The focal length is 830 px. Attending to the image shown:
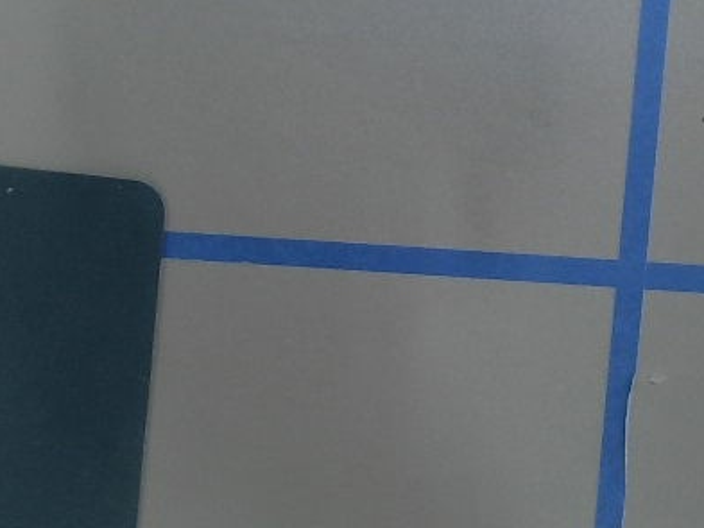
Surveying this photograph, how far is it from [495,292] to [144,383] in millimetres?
133

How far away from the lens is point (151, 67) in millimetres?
302

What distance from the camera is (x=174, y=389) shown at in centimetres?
30.9

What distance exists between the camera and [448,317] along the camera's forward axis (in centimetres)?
29.9

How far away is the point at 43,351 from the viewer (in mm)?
311

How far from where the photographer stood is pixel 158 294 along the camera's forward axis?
0.31m

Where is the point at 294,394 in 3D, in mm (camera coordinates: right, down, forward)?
(-21, 48, 306)

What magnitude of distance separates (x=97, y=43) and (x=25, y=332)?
0.11m

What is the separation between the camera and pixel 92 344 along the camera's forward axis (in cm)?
31.0

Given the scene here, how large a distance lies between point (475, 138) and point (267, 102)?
0.08 m

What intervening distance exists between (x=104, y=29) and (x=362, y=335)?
0.14 meters

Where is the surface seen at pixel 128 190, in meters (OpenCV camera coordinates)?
(-0.081, -0.027, 0.305)

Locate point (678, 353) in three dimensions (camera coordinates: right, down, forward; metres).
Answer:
(0.118, 0.033, 0.294)

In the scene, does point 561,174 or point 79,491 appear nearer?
point 561,174

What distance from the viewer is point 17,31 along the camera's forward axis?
305 mm

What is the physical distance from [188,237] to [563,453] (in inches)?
6.23

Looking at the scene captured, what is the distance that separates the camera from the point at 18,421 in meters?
0.31

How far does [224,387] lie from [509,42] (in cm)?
16.2

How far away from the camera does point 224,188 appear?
11.91 inches
